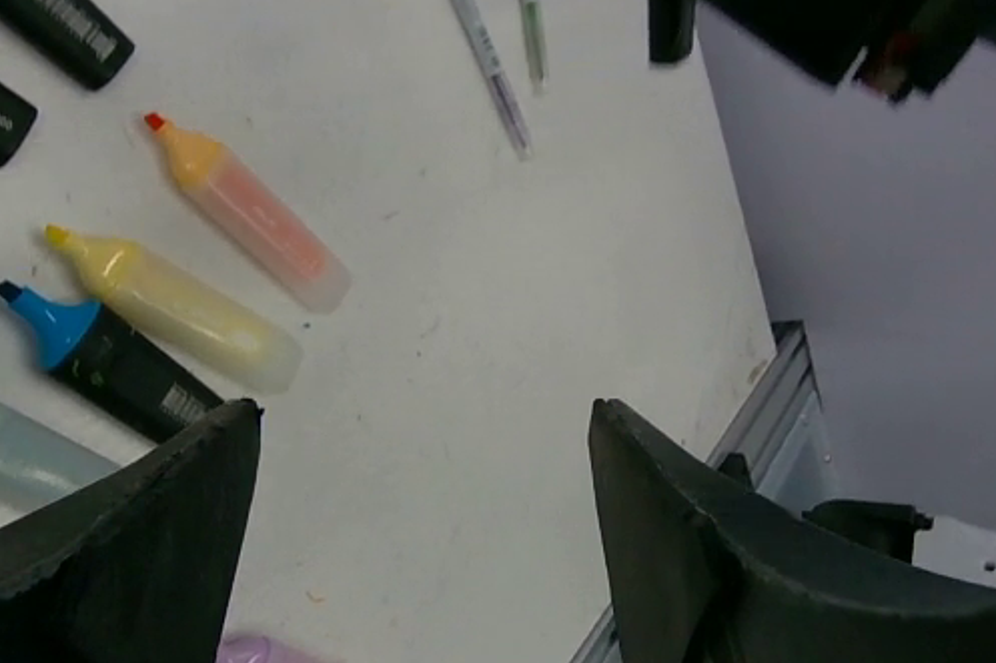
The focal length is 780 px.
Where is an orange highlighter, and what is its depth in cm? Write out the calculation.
Position in the image: (213, 179)
Edge pixels: (146, 115), (340, 299)
Apparent span = √((340 - 146)² + (299 - 115)²) = 267 px
Physical span ≈ 10.3 cm
Distance from the camera = focal length × physical span / apparent span = 780 × 10.3 / 267 = 30.1 cm
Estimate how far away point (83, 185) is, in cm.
26.1
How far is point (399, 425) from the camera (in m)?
0.36
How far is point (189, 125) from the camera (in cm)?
29.2
